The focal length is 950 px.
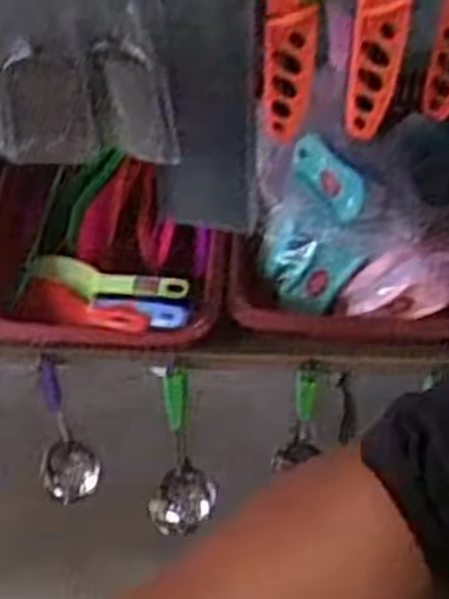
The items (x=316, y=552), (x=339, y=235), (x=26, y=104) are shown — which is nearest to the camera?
(x=316, y=552)

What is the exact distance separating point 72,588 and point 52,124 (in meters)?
0.95

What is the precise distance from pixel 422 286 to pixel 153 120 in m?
0.31

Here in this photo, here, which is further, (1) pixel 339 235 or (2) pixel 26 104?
(1) pixel 339 235

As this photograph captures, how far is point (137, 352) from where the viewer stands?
954 mm

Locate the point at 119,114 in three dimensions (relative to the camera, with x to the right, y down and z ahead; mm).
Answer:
(-77, -135, 694)

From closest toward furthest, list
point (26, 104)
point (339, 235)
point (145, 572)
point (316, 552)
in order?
point (316, 552) → point (26, 104) → point (339, 235) → point (145, 572)

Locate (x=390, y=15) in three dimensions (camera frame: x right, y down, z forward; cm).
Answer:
(10.3, -17.8, 60.7)

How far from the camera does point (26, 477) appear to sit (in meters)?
1.39

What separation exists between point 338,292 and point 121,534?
0.71 meters

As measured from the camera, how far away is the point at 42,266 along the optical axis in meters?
0.98

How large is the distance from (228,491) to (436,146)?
2.704 feet

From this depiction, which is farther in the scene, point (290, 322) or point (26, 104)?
point (290, 322)

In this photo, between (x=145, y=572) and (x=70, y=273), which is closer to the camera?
(x=70, y=273)

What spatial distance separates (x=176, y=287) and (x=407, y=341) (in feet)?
0.76

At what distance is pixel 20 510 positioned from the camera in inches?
55.34

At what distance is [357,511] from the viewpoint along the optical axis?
393 millimetres

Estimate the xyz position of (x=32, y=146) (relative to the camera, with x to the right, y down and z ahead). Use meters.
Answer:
(-0.145, -0.115, 0.712)

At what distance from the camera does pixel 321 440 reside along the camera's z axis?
5.342ft

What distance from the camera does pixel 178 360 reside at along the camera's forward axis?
3.205 feet

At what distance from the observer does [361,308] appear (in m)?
0.91

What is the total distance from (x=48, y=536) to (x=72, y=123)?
0.90 metres

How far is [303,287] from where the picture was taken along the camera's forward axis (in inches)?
36.55
